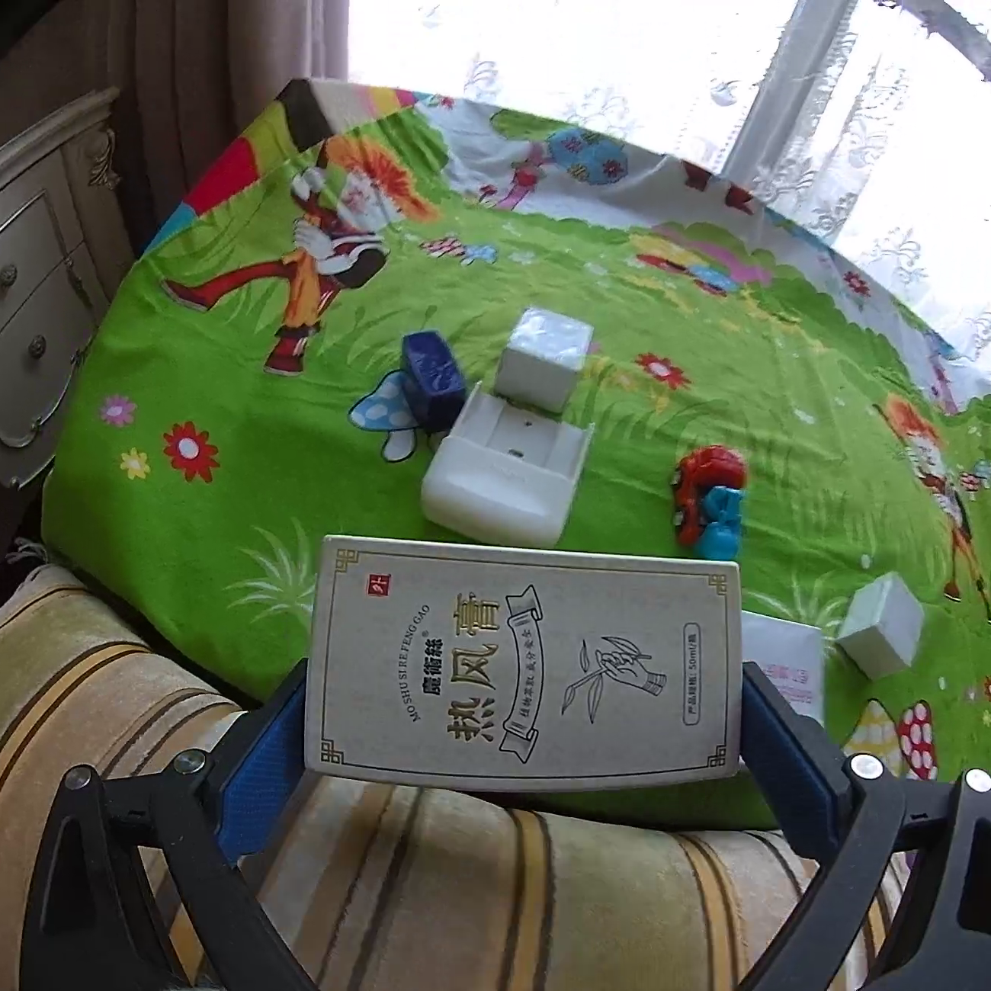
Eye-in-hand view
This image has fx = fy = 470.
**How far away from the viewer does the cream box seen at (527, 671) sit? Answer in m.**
0.089 m.

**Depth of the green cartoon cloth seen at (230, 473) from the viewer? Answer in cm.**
19.9 cm.

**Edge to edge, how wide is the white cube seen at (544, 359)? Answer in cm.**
4.0 cm.

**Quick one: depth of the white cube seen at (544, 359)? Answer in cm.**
22.7 cm.

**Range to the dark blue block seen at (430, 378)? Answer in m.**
0.217 m.

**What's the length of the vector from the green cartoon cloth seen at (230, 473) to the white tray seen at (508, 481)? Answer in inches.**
5.5 in.

